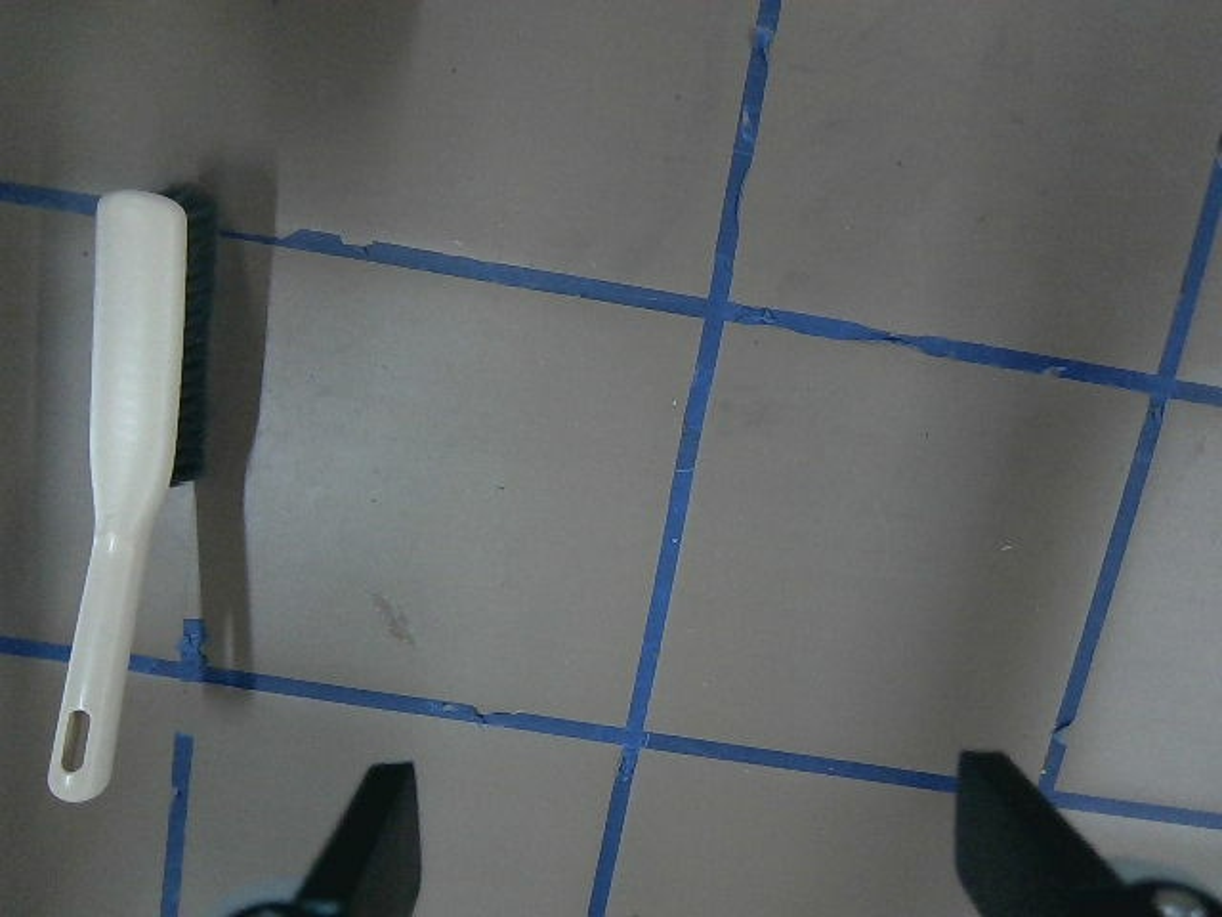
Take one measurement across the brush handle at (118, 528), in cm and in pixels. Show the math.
Real size ~ 27.8 cm
Edges: (95, 795), (148, 194)
Size in pixels = sqrt((148 - 95)**2 + (795 - 194)**2) = 603 px
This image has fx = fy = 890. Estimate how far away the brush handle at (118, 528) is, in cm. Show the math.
Depth = focal length * real size / size in pixels = 890 * 27.8 / 603 = 41.0 cm
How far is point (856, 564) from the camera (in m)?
0.476
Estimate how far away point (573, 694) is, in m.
0.489
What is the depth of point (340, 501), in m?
0.466
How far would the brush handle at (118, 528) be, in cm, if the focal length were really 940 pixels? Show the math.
Depth = focal length * real size / size in pixels = 940 * 27.8 / 603 = 43.3 cm
